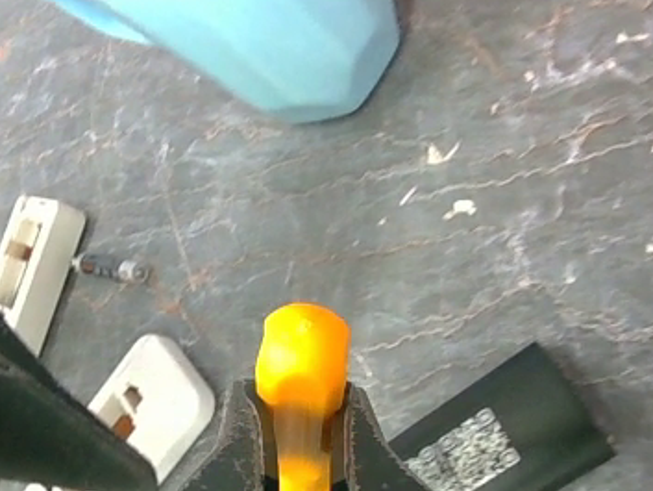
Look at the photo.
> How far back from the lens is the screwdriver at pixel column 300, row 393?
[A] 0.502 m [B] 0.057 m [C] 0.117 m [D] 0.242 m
C
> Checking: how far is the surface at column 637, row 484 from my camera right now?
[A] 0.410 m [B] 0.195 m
B
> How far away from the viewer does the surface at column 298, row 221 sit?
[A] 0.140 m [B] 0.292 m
B
